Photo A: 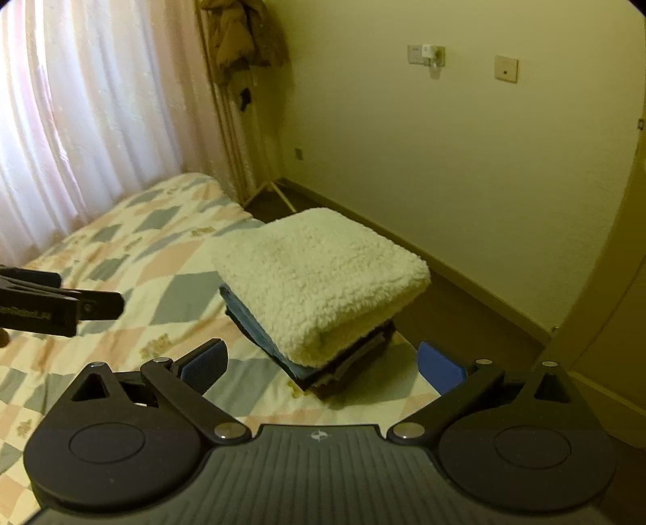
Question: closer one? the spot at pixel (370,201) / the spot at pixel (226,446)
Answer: It's the spot at pixel (226,446).

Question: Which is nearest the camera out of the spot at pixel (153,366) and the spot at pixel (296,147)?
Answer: That's the spot at pixel (153,366).

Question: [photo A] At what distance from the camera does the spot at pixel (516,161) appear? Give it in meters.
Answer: 0.884 meters, roughly.

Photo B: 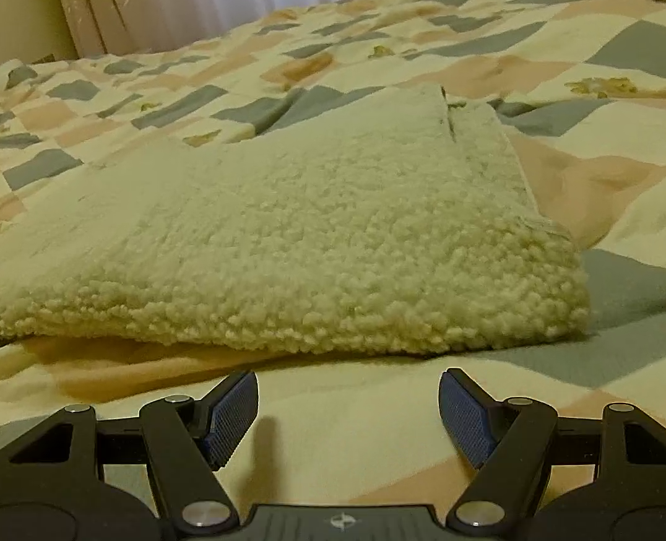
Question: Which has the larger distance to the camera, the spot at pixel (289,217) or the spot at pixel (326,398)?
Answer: The spot at pixel (289,217), by depth.

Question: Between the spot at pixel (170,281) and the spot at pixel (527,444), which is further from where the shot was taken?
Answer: The spot at pixel (170,281), by depth.

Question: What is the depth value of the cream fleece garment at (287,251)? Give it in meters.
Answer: The camera is 0.225 meters from the cream fleece garment at (287,251).

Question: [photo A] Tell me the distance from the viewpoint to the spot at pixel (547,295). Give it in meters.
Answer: Roughly 1.008 meters from the viewpoint.

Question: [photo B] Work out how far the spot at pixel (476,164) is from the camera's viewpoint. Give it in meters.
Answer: Estimated at 0.260 meters.

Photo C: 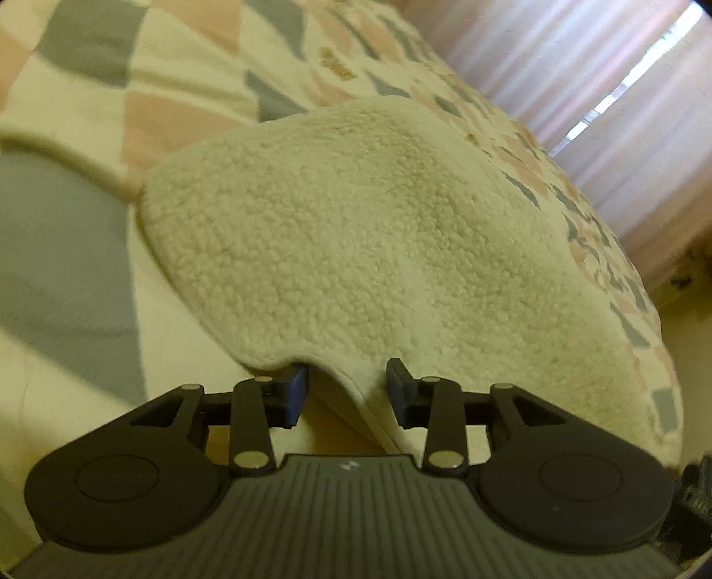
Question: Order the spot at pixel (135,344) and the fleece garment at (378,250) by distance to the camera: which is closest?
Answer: The spot at pixel (135,344) is the nearer one.

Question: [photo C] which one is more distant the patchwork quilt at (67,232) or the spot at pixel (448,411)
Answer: It would be the patchwork quilt at (67,232).

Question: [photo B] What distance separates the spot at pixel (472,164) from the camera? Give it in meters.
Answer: I'd say 0.256 meters.

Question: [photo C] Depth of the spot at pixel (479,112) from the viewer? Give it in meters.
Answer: Approximately 0.822 meters.

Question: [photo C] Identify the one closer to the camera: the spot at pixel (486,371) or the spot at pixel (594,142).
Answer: Pretty sure it's the spot at pixel (486,371).

